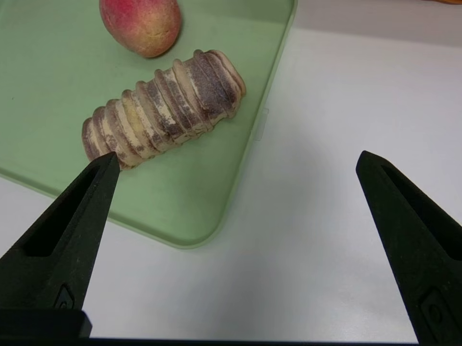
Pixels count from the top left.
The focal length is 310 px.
**How wide must the gripper open to fit around the striped bread roll, in centimetres? Return JSON.**
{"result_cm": 6.2}

**In terms of distance to the camera, which is greater: the tray or the striped bread roll? Return JSON.**
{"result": "tray"}

**What's the end-to-end length of the striped bread roll, in centimetres? Return JSON.**
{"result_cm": 14.8}

